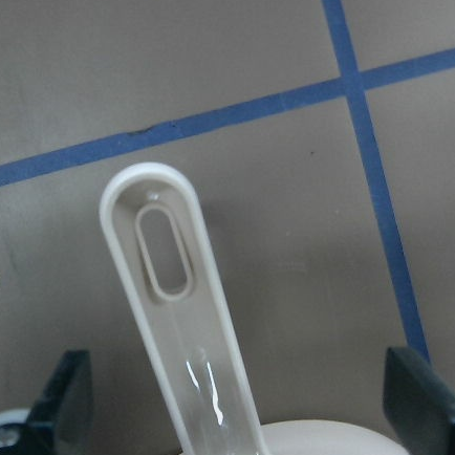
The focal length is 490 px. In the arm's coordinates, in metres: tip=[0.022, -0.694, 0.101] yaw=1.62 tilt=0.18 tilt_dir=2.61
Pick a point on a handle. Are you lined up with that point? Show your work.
Handle: at (176, 298)
Where the gripper would land: (211, 300)
Gap right in the picture: about -0.017 m
Gap up in the picture: about 0.002 m
Picture right, in the arm's axes = (cos(yaw), sin(yaw)) = (cos(1.62), sin(1.62)) = (-0.049, 0.999)
Picture up, in the arm's axes = (-sin(yaw), cos(yaw)) = (-0.999, -0.049)
Move = gap right * picture right + gap up * picture up = -0.017 * (-0.049, 0.999) + 0.002 * (-0.999, -0.049) = (-0.001, -0.017) m
Target = tip + move = (0.022, -0.694) + (-0.001, -0.017) = (0.021, -0.711) m
Distance to move = sqrt((-0.001)^2 + (-0.017)^2) = 0.017 m
Lined up (within 0.02 m)? 0.017 < 0.02, so yes
